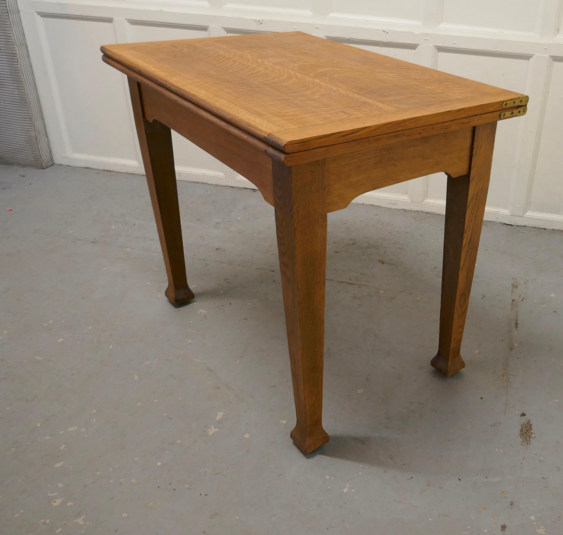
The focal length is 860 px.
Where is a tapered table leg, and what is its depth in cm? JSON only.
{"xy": [302, 289], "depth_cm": 200.9}
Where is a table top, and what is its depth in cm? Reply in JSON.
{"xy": [307, 85], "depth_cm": 215.7}
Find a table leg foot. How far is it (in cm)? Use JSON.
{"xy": [308, 439], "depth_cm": 221.8}
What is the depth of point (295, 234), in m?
1.926
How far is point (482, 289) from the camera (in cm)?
291.4
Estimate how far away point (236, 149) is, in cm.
205.1
